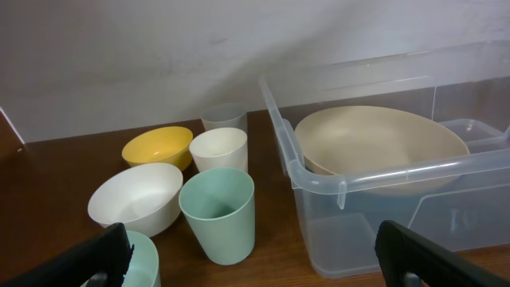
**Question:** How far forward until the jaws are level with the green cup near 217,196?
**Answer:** 16.8 centimeters ahead.

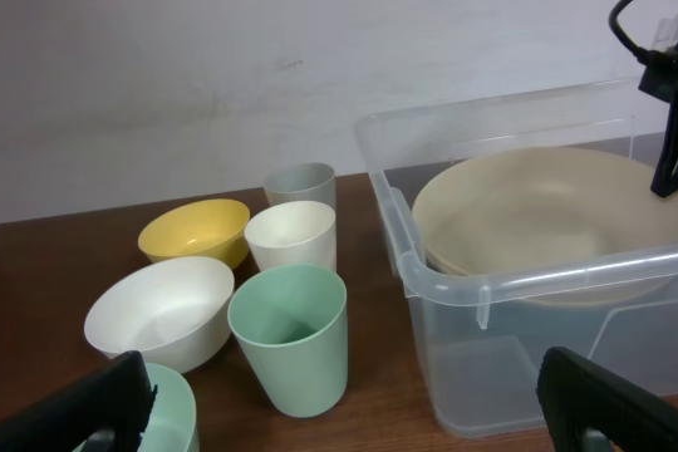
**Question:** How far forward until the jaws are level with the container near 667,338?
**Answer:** 9.0 centimeters ahead.

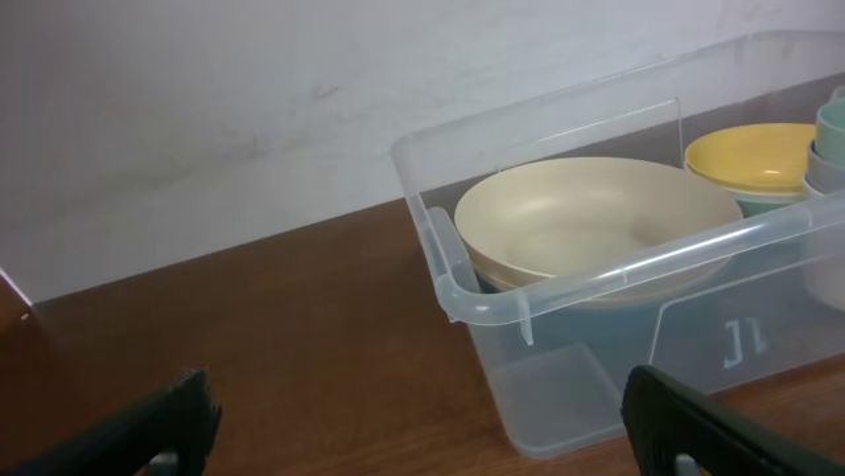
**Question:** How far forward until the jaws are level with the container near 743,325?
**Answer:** 11.0 centimeters ahead.

